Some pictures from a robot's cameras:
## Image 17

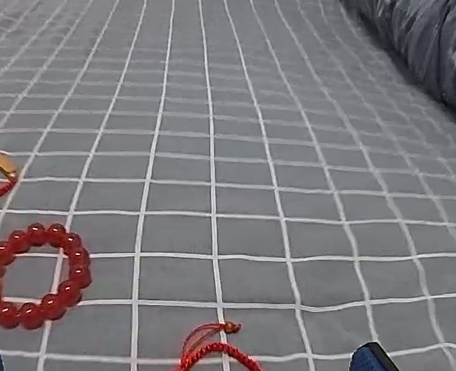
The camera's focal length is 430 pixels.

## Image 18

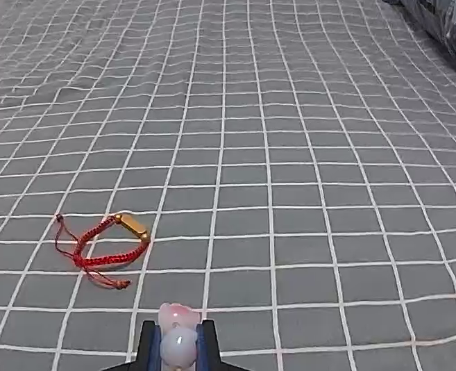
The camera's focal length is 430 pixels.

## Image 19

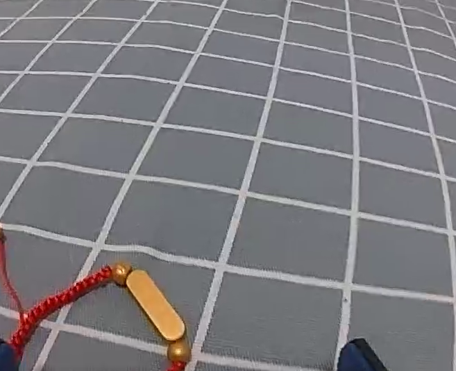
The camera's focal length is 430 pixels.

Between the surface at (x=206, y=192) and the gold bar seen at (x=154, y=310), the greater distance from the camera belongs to the surface at (x=206, y=192).
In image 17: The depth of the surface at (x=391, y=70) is 0.653 metres.
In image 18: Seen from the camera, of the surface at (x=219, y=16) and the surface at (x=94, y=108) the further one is the surface at (x=219, y=16).
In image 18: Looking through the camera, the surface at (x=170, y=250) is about 0.341 metres away.
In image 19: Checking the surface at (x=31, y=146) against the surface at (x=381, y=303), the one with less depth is the surface at (x=381, y=303).
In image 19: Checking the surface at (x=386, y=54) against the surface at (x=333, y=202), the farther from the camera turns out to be the surface at (x=386, y=54).
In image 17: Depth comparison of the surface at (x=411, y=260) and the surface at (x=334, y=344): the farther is the surface at (x=411, y=260).
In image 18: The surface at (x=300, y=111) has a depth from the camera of 0.550 metres.
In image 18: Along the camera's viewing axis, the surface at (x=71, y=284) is 0.310 metres out.
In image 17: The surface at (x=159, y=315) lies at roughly 0.232 metres from the camera.
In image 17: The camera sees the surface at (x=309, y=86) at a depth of 0.527 metres.
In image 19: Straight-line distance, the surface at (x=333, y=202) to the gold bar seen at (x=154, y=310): 0.094 metres.
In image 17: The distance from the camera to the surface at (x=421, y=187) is 0.371 metres.
